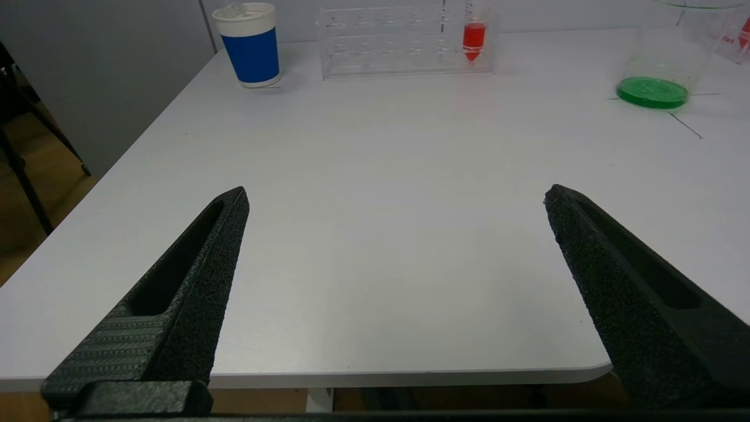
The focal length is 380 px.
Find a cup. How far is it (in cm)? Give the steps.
Location: (246, 19)
Endpoints: (225, 47), (277, 43)
Apparent span = √((277 - 225)² + (47 - 43)²) = 52 px
Real span ≈ 6.6 cm
Depth = focal length × real span / apparent span = 380 × 6.6 / 52 = 48.2 cm
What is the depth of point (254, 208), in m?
0.33
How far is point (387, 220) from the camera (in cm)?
30.7
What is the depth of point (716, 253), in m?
0.27
